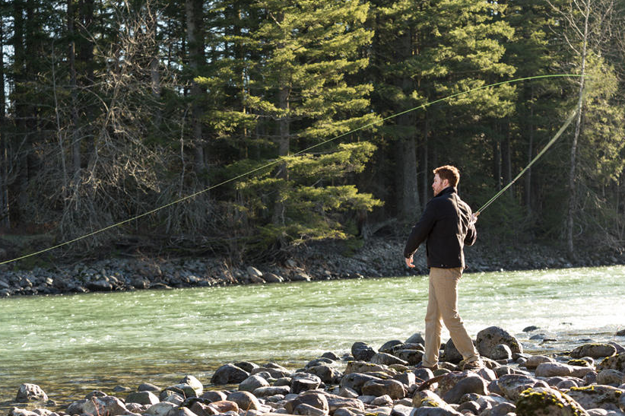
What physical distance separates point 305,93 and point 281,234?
147 inches

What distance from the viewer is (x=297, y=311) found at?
74.8ft

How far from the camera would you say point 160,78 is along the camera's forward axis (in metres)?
41.1

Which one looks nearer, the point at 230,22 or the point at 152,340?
the point at 152,340

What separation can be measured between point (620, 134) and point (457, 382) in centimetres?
4136

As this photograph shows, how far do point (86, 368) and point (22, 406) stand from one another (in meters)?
3.44

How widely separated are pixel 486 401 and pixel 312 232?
29877 millimetres

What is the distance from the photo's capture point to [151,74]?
132 ft

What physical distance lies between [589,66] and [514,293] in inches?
956

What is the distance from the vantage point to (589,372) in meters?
11.2

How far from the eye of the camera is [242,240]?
39.7 meters

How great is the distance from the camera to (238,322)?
20.6m

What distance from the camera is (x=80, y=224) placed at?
1479 inches

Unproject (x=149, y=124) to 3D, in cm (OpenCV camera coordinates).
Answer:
(-443, -227, 4123)

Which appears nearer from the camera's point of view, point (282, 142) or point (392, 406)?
point (392, 406)

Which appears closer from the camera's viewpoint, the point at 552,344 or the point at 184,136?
the point at 552,344

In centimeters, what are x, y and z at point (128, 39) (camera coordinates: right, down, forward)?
(-465, -426, 3828)

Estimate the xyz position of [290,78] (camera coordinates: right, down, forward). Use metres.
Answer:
(-0.57, -3.26, 38.23)

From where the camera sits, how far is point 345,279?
3891cm

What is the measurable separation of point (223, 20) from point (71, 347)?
23780 mm

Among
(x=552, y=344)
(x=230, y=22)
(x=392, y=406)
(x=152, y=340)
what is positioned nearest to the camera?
(x=392, y=406)

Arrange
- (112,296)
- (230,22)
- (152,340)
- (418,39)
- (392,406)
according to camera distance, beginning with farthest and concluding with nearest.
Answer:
1. (418,39)
2. (230,22)
3. (112,296)
4. (152,340)
5. (392,406)

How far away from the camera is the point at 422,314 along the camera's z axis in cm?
2103
